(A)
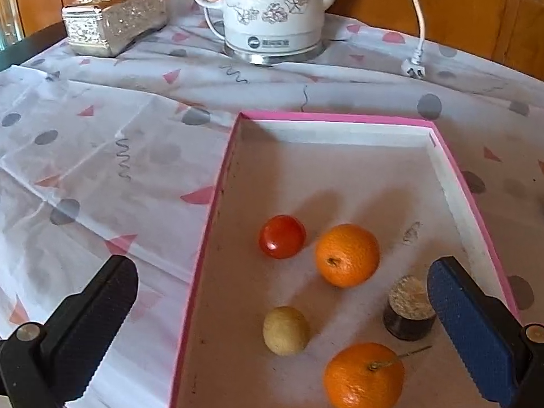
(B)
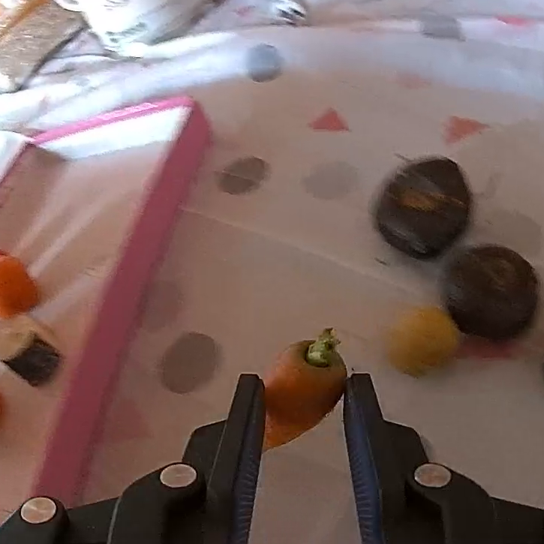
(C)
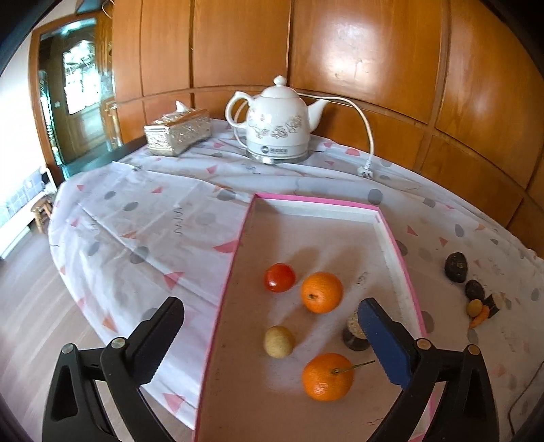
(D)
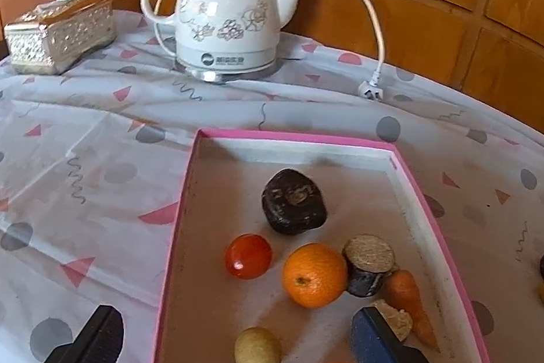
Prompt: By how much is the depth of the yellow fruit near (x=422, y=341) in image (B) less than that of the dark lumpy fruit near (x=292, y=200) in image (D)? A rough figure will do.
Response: 86 millimeters

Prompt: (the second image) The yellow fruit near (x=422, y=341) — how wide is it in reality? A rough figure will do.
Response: 29 millimeters

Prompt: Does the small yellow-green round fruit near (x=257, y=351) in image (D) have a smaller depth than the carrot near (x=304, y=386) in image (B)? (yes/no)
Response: No

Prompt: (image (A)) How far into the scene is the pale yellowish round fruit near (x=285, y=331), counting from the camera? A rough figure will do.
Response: 166 millimeters

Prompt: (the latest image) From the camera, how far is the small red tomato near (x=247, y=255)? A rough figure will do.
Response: 221 millimeters

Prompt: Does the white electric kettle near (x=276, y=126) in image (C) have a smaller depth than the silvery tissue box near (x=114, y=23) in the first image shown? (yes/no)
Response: Yes

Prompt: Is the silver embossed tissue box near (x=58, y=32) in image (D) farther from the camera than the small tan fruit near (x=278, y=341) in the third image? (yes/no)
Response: Yes

